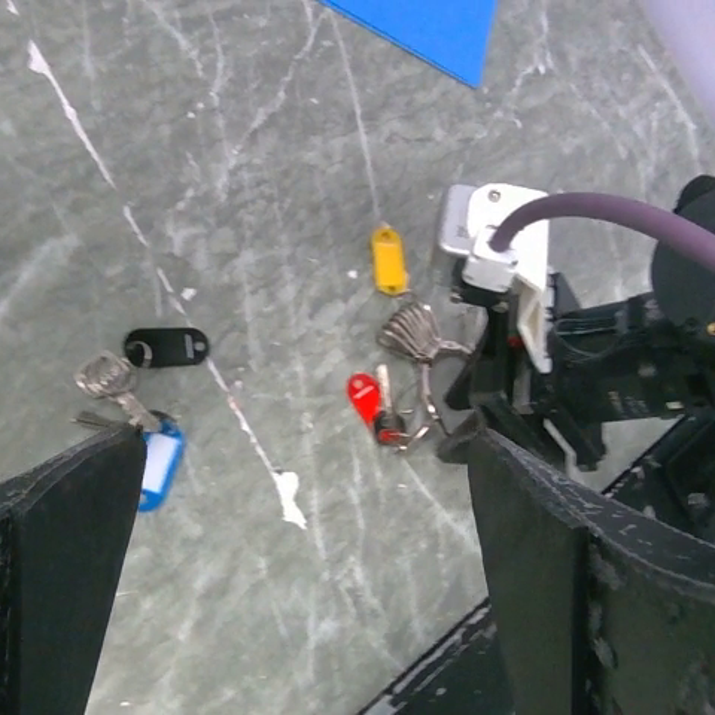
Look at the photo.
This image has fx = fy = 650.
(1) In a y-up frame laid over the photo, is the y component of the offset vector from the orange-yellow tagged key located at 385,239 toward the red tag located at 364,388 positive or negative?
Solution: Negative
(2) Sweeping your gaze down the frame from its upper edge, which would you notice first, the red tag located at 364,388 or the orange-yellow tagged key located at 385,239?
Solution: The orange-yellow tagged key
